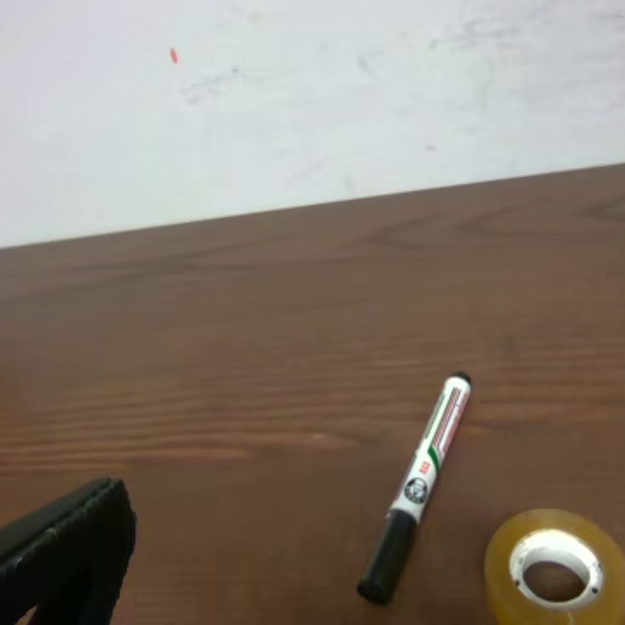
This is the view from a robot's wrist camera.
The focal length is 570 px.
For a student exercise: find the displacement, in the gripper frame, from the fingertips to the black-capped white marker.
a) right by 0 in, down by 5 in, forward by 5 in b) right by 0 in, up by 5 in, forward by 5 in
a
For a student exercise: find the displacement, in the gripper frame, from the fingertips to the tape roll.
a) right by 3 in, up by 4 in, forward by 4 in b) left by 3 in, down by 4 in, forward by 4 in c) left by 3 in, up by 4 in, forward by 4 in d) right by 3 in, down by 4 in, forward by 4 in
d
